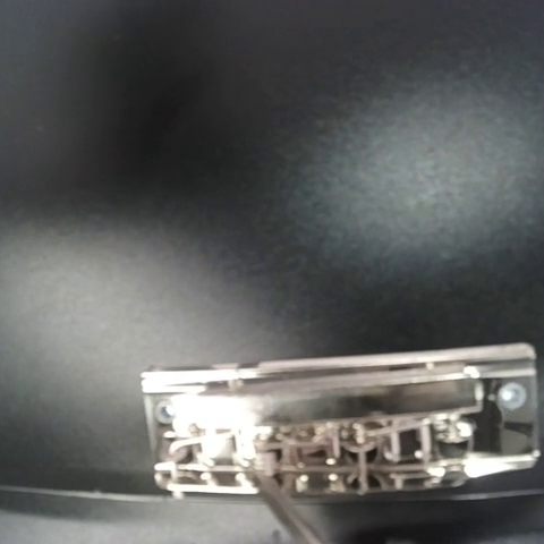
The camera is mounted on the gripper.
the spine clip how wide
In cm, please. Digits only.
3.3
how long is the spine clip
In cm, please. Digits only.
9.7
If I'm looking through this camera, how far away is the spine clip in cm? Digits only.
13.0
